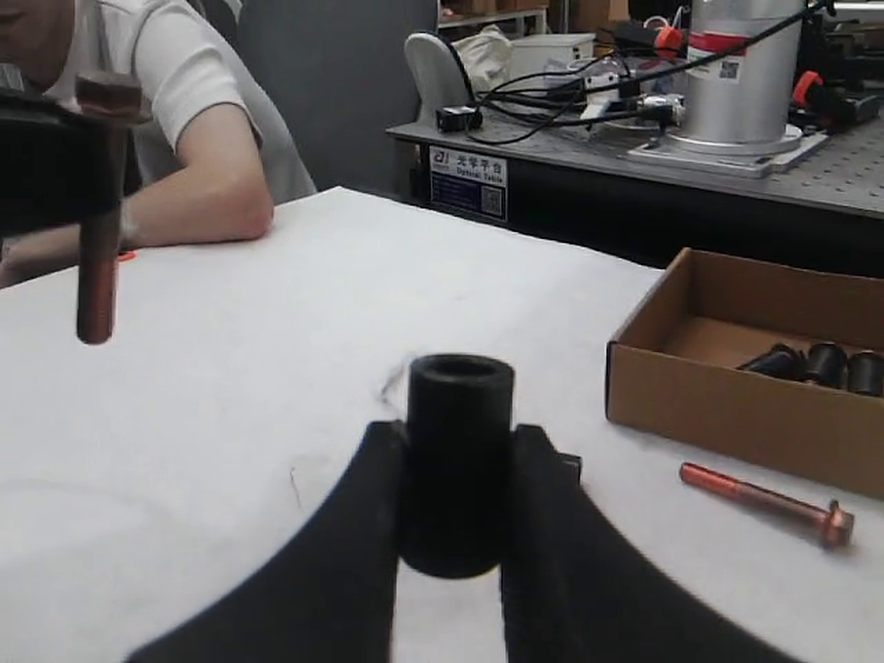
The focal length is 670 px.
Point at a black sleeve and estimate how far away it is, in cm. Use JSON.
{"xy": [457, 416], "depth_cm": 9.9}
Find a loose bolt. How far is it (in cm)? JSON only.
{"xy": [767, 502], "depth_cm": 29.5}
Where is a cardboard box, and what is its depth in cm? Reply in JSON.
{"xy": [732, 416], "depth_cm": 32.4}
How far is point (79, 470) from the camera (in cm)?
34.9
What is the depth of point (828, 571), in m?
0.270
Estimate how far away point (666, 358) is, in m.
0.331
